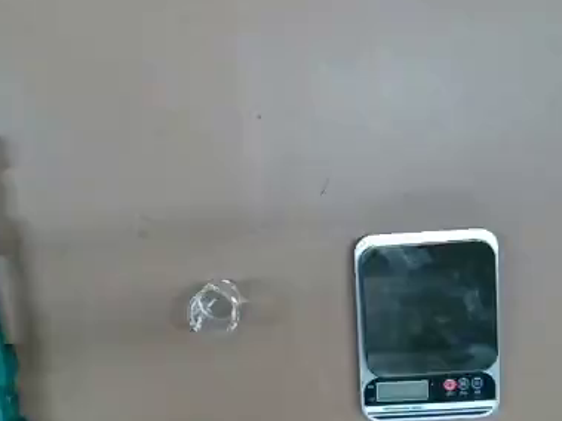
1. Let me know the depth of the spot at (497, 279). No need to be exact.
Its depth is about 0.58 metres.
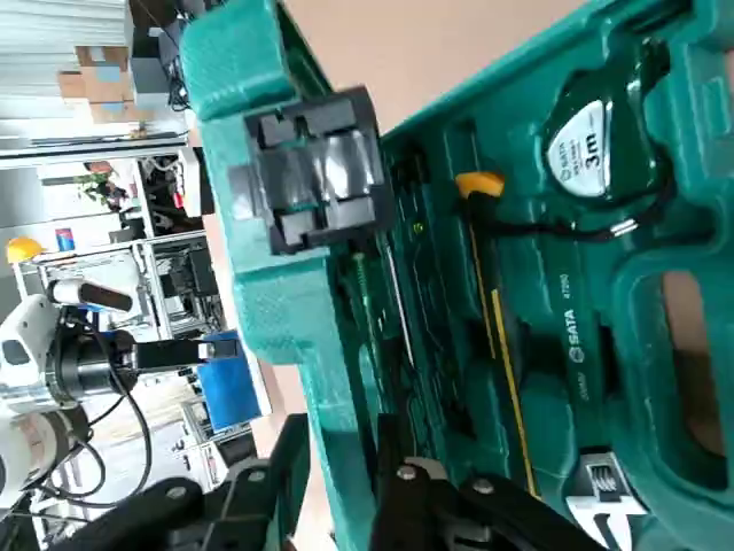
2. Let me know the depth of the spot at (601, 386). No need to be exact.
Its depth is about 0.24 metres.
